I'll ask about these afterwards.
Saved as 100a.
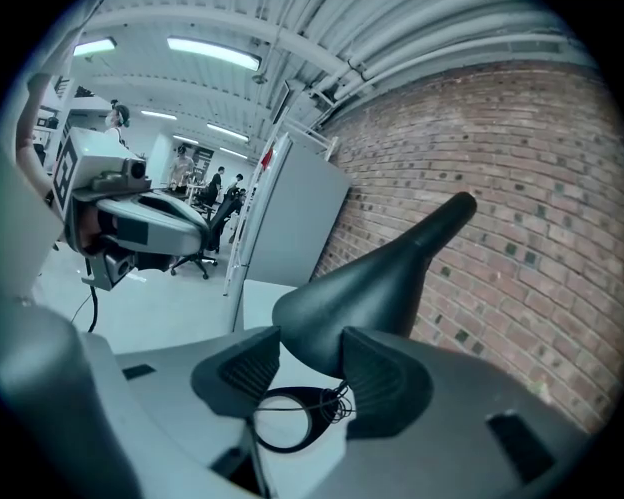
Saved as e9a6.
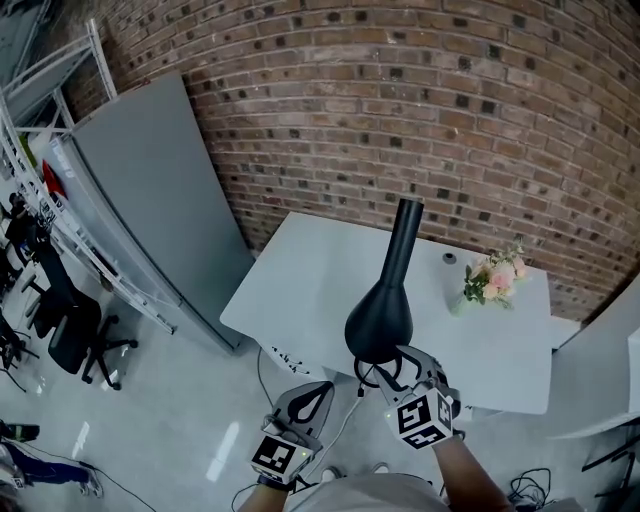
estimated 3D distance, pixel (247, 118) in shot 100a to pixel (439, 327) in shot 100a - 473 cm
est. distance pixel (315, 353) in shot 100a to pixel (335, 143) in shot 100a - 178 cm
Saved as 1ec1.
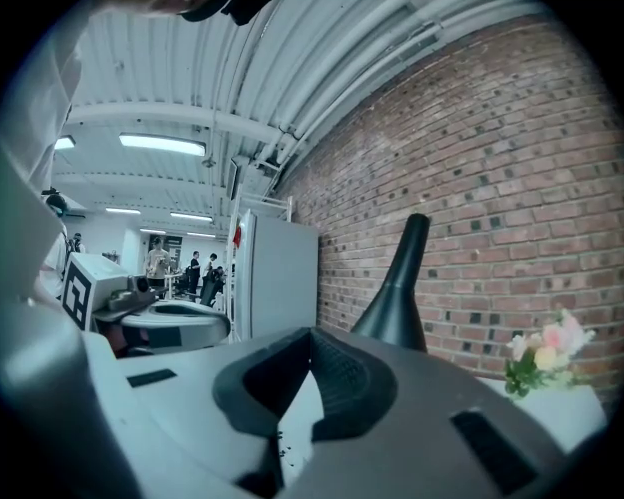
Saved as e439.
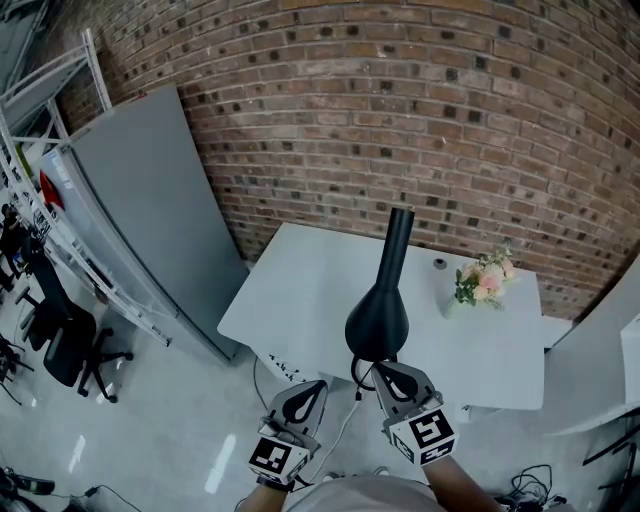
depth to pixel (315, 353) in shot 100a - 10 cm
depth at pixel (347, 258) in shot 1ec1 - 99 cm
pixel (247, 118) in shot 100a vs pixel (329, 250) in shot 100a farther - pixel (247, 118) in shot 100a
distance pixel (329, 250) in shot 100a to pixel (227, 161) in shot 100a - 525 cm
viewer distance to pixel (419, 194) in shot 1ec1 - 62 cm
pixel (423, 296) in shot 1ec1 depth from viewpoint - 57 cm
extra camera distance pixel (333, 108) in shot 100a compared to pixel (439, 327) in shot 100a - 107 cm
